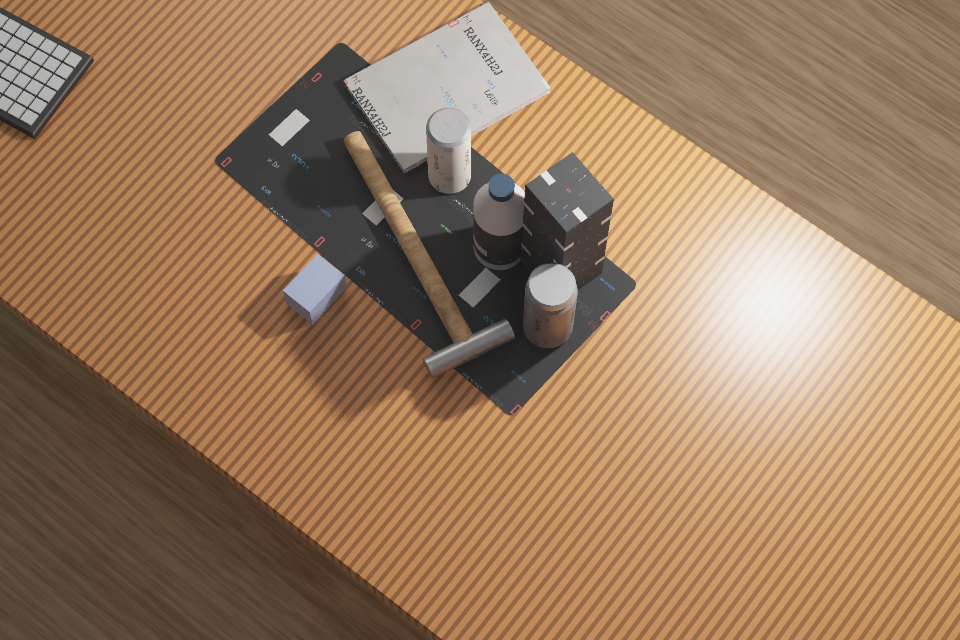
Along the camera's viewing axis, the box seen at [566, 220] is 6.7 feet out.
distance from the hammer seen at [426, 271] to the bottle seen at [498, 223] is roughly 0.4 feet
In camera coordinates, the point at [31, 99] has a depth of 7.6 feet.
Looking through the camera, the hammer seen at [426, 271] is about 7.3 feet away.
